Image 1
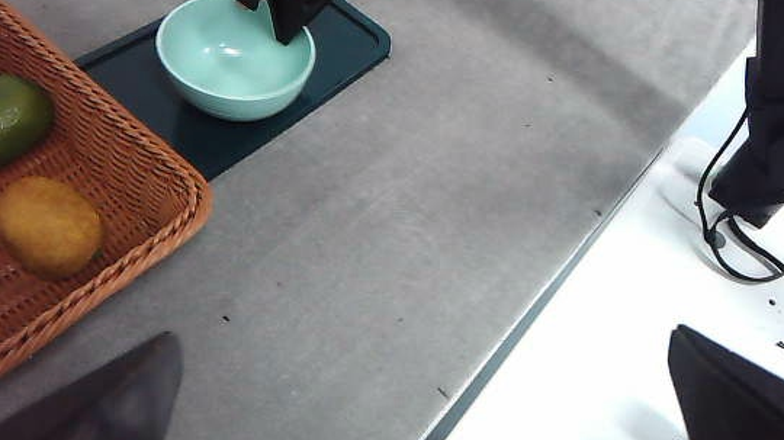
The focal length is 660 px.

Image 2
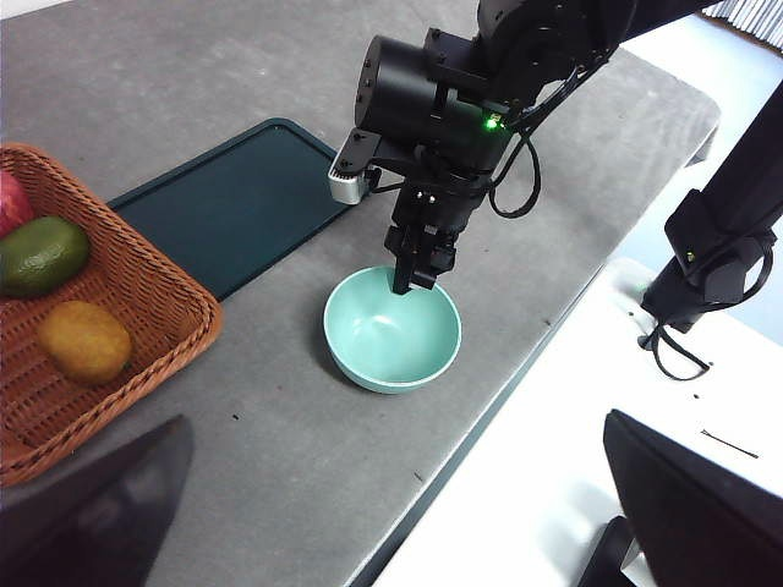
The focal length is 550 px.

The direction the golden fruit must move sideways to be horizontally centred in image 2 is right.
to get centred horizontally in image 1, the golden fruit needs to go right.
